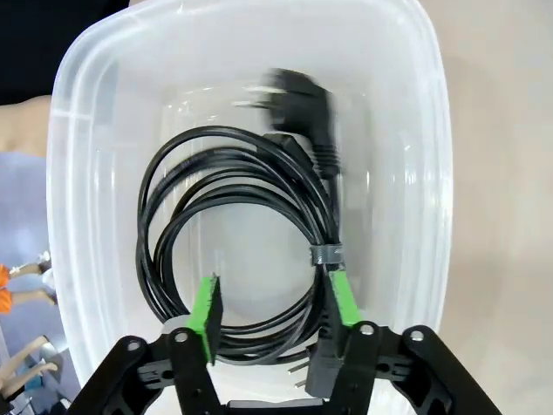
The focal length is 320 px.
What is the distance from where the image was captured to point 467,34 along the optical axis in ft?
0.621

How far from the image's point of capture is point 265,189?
0.216m

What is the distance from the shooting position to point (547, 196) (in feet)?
0.606

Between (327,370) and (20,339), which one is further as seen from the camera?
(20,339)

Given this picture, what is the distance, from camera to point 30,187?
63.55 inches

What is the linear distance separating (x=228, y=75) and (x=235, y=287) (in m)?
0.166

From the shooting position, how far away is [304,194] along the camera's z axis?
194mm

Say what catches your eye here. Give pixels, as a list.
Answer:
- binned cable (232, 217)

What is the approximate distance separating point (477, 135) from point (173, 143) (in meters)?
0.218

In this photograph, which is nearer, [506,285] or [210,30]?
[210,30]

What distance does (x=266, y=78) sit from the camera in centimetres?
21.6

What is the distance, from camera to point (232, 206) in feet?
0.800

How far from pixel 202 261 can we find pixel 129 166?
0.323 ft

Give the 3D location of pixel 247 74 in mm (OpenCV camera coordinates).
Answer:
(-21, -95, 212)

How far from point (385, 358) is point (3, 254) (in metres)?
2.780

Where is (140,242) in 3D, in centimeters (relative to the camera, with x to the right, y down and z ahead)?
(-10.1, 2.6, 22.0)

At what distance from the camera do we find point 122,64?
17.5 cm

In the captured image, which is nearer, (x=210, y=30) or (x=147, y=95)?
(x=210, y=30)
